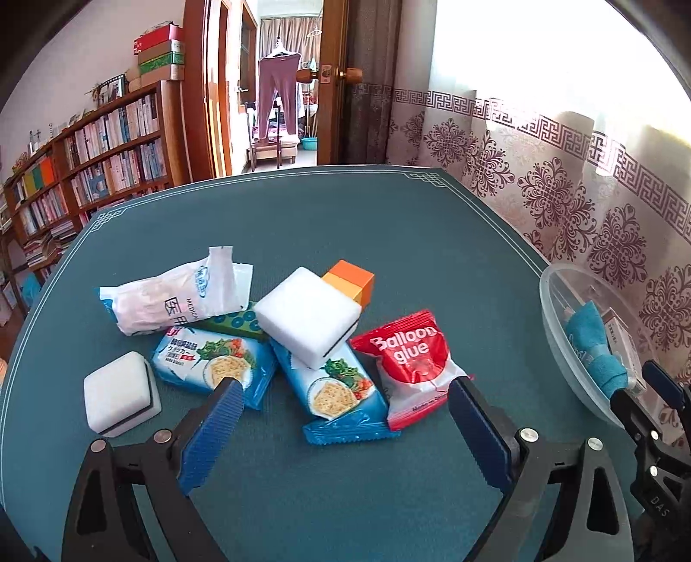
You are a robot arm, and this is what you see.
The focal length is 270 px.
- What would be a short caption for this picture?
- Robot grippers facing small packets on a table
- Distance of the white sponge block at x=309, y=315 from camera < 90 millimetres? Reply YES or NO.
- NO
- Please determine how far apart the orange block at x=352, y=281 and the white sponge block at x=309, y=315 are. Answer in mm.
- 61 millimetres
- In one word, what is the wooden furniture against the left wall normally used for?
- Storage
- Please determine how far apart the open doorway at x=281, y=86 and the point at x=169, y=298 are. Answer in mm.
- 2667 millimetres
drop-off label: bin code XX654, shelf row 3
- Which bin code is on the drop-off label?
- XX654
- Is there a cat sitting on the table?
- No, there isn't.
